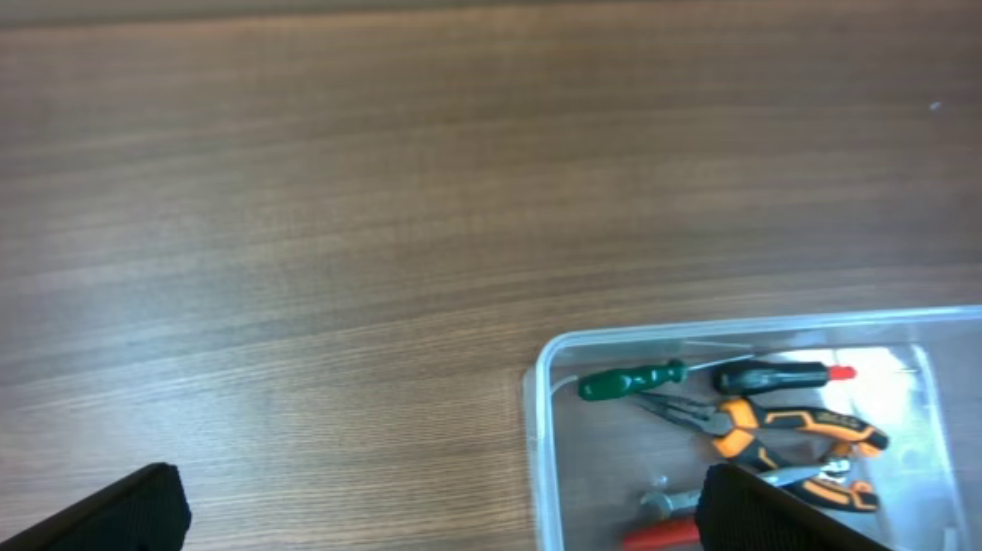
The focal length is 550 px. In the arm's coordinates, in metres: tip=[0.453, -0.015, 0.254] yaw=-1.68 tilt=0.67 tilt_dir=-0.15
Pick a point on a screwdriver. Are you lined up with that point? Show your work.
Screwdriver: pixel (753, 377)
Spot straight below the gripper: (429, 438)
Offset right in the picture ≈ 0.209 m
Offset up in the picture ≈ 0.041 m
Picture right, in the arm's axes = (cos(yaw), sin(yaw)) = (cos(-1.68), sin(-1.68)) = (-0.109, -0.994)
Picture up, in the arm's axes = (-sin(yaw), cos(yaw)) = (0.994, -0.109)
Move = offset right * picture right + offset up * picture up = 0.209 * (-0.109, -0.994) + 0.041 * (0.994, -0.109) = (0.018, -0.212) m
New position = tip + move = (0.453, -0.015) + (0.018, -0.212) = (0.471, -0.227) m
Distance to move = sqrt(0.018^2 + (-0.212)^2) = 0.213 m
Lined up (within 0.02 m)? 0.213 >= 0.02, so no
